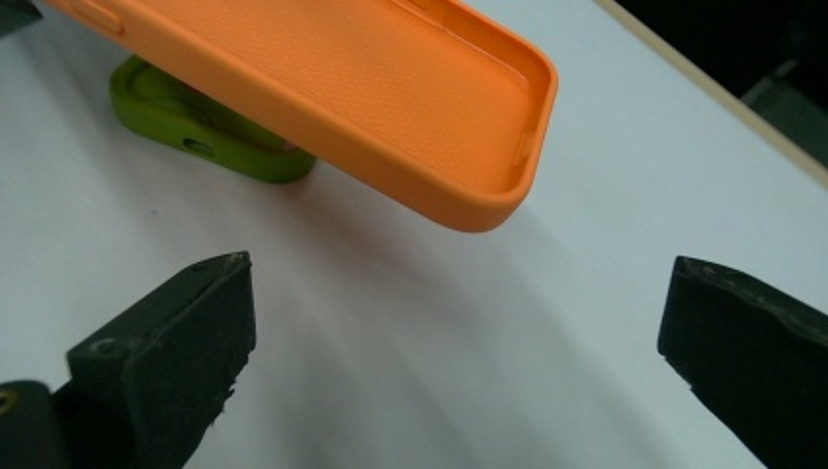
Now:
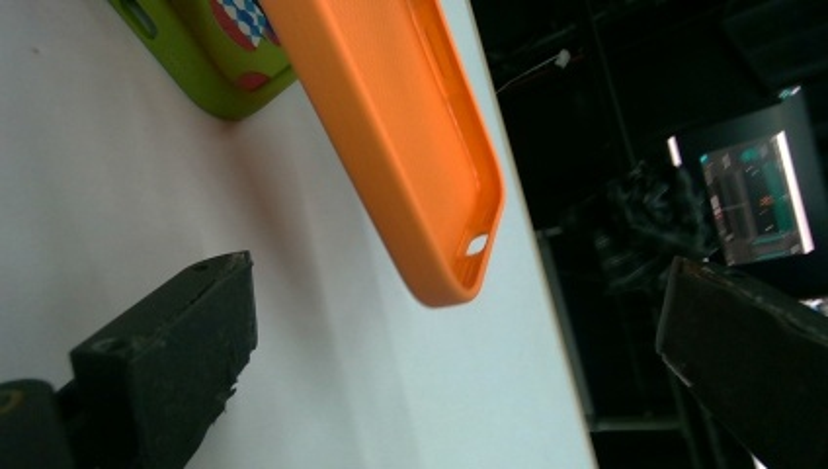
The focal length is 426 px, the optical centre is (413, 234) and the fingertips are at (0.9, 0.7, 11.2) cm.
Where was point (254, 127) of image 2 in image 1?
[320, 174]
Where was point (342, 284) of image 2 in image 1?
[466, 261]
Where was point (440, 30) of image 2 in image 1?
out of view
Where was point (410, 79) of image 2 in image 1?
[383, 41]
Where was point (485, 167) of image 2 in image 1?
[523, 59]
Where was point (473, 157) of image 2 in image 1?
[504, 59]
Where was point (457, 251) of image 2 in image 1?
[515, 158]
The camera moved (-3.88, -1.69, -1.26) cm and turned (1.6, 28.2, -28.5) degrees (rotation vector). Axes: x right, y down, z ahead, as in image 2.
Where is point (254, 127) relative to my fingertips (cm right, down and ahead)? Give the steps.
Same point in image 1: (320, 174)
Lens distortion: small
Corrected for the turn = (320, 174) rotated by (-1.6, -28.2, 28.5) degrees = (115, 66)
Parallax in x = 115 - 254 = -139 px
Pixels from centre = 115 - 413 = -298 px
Depth = (focal length * move right - pixels from centre * move ahead) / parallax = (426 * (-3.88) - (-298) * (-1.26)) / (-139) = (-1652.88 - 375.48) / (-139) = -2028.36 / (-139) = 14.6 cm
Right of the camera = (x - centre x) * depth / focal length = (254 - 413) * 14.6 / 426 = -5.4 cm
Down from the camera = (y - centre y) * depth / focal length = (127 - 234) * 14.6 / 426 = -3.7 cm
From the fingertips = (right, down, depth) - fingertips = (-5.4, -3.7, 14.6) - (0.9, 0.7, 11.2) = (-6.3, -4.4, 3.4) cm
If I closed now, would that point be between the fingertips? no
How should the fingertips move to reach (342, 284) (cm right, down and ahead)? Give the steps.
Same point in image 1: (466, 261)
Lens distortion: small
Corrected for the turn = (466, 261) rotated by (-1.6, -28.2, 28.5) degrees = (233, 244)
Parallax in x = 233 - 342 = -109 px
Pixels from centre = 233 - 413 = -180 px
Depth = (focal length * move right - pixels from centre * move ahead) / parallax = (426 * (-3.88) - (-180) * (-1.26)) / (-109) = (-1652.88 - 226.8) / (-109) = -1879.68 / (-109) = 17.2 cm
Right of the camera = (x - centre x) * depth / focal length = (342 - 413) * 17.2 / 426 = -2.9 cm
Down from the camera = (y - centre y) * depth / focal length = (284 - 234) * 17.2 / 426 = 2.0 cm
From the fingertips = (right, down, depth) - fingertips = (-2.9, 2.0, 17.2) - (0.9, 0.7, 11.2) = (-3.8, 1.3, 6.0) cm
If I closed now, would that point be between the fingertips? no
